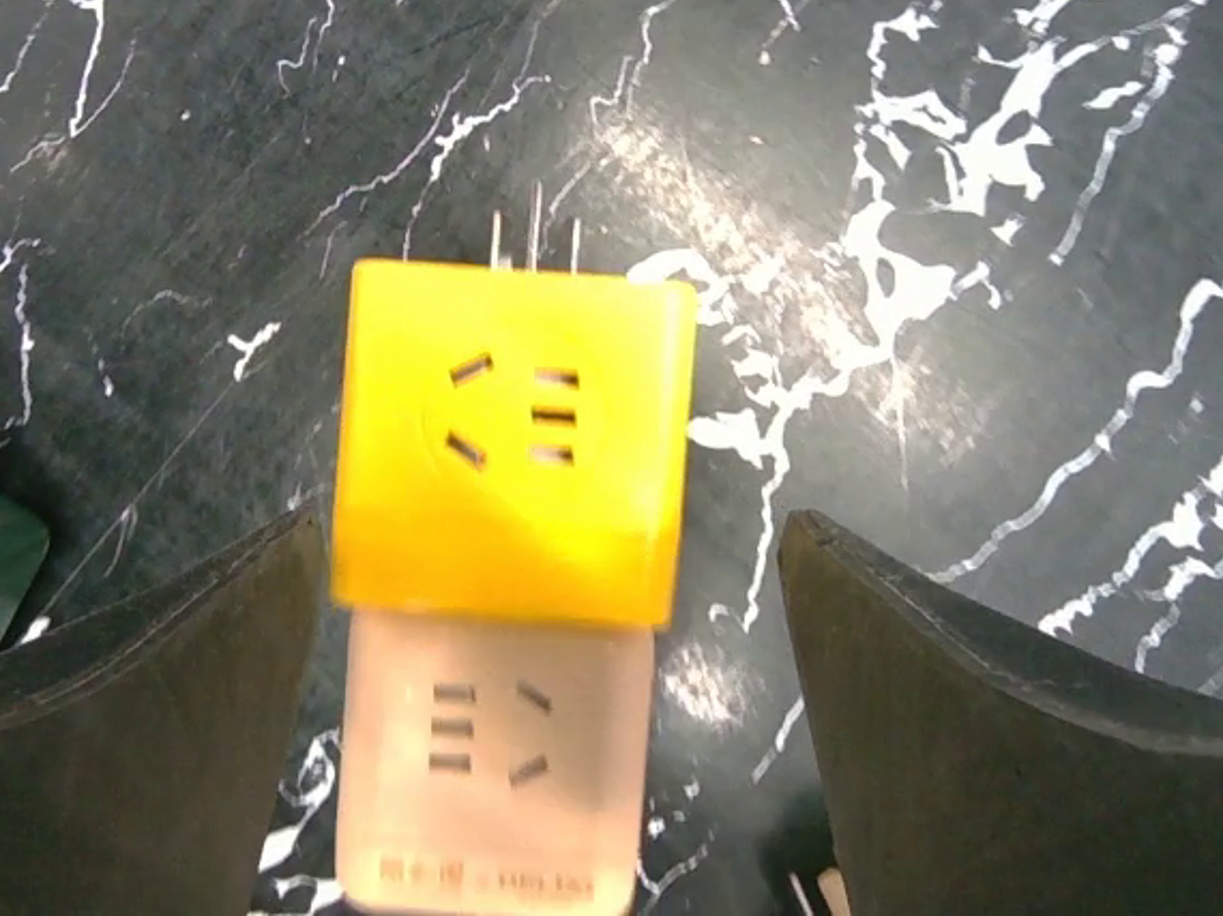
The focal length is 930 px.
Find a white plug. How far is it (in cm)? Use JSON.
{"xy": [494, 706], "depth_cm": 16.5}
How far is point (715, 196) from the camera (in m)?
0.21
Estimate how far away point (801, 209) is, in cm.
21.1
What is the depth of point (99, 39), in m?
0.21
